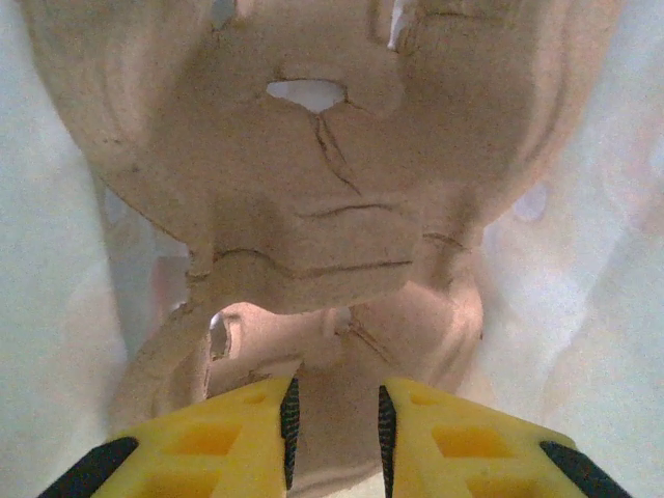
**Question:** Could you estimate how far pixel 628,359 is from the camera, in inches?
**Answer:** 8.9 inches

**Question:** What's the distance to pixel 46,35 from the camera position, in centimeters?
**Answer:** 8.6 centimeters

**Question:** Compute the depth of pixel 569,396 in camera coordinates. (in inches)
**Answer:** 8.7 inches

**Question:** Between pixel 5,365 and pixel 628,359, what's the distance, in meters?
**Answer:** 0.297 meters

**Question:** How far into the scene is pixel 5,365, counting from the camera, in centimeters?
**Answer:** 14.1 centimeters

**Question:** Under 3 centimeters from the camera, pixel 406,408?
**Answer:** nope

